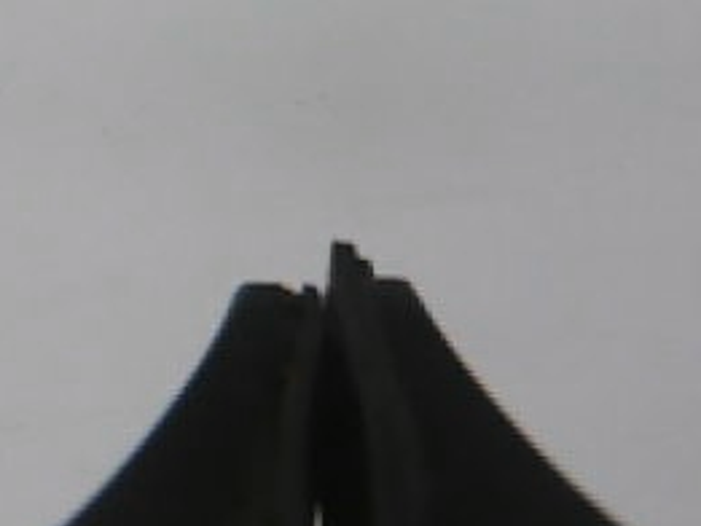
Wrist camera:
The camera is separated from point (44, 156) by 366 millimetres.
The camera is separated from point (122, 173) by 365 millimetres.
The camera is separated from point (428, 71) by 387 millimetres.
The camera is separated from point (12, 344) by 340 millimetres.
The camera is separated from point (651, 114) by 384 millimetres.
